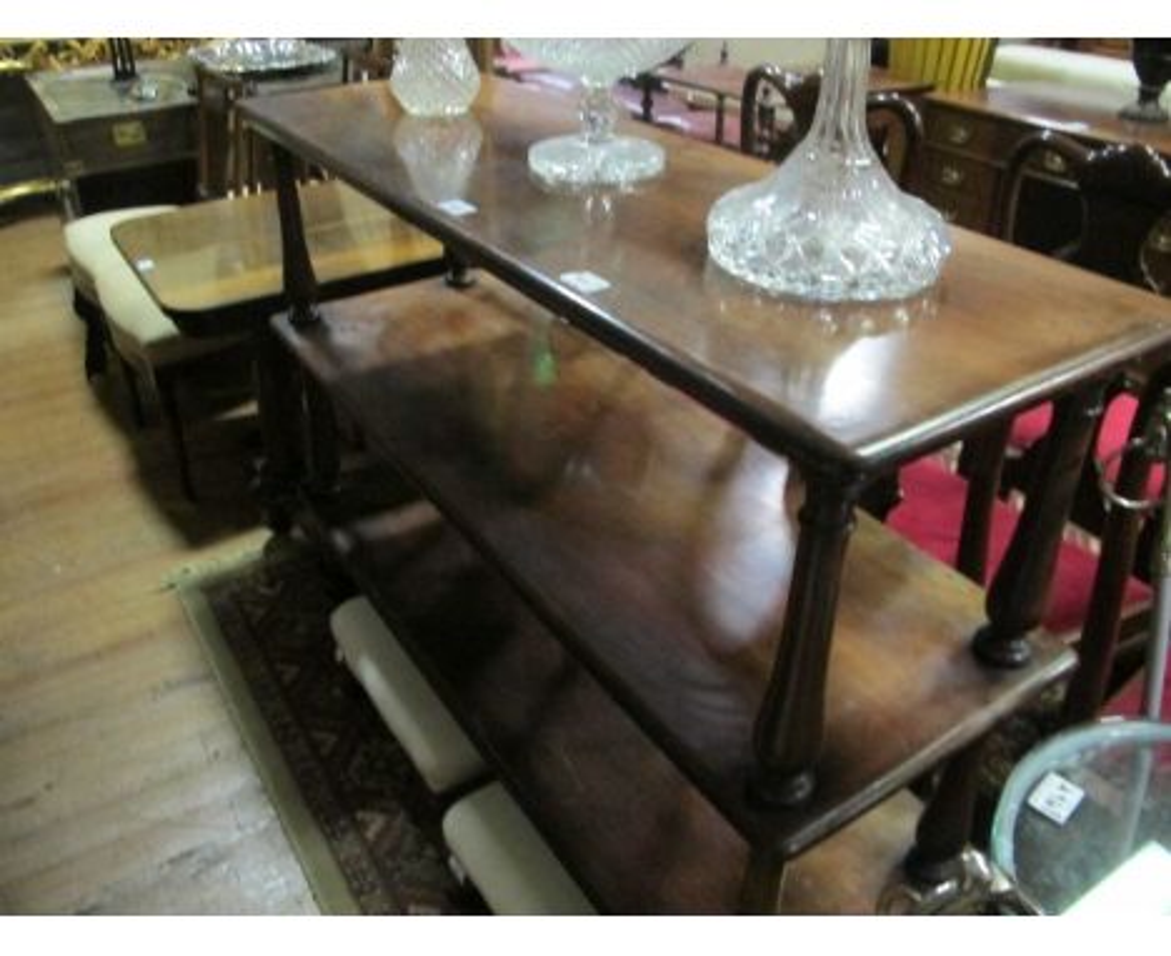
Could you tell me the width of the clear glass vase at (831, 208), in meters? About 0.220 meters
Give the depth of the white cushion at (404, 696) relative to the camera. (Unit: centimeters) About 203.3 centimeters
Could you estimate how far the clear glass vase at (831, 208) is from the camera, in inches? About 57.7 inches
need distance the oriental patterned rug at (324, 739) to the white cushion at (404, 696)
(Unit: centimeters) About 23.1 centimeters
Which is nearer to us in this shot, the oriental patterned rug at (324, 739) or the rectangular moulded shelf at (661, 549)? The rectangular moulded shelf
